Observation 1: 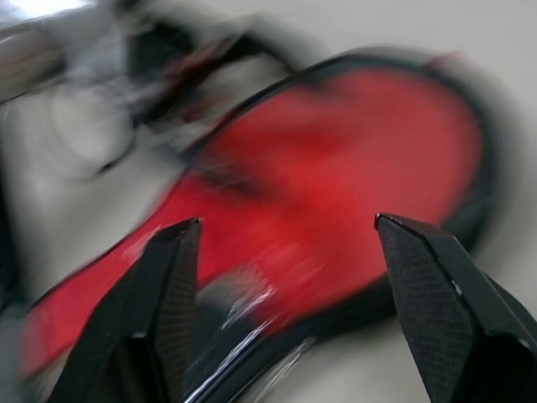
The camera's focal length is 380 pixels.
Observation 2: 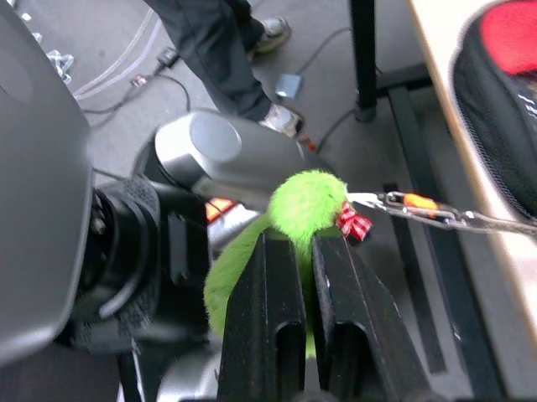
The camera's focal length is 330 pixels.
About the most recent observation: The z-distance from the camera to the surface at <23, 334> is 12 centimeters.
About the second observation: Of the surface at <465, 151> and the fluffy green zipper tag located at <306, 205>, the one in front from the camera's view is the fluffy green zipper tag located at <306, 205>.
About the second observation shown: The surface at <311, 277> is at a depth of 8 centimeters.
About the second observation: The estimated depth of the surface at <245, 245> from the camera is 10 centimeters.
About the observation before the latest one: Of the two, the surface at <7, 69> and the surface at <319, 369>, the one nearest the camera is the surface at <319, 369>.
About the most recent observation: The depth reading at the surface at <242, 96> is 103 centimeters.
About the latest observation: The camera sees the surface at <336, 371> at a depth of 7 centimeters.
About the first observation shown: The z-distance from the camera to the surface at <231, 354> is 17 centimeters.
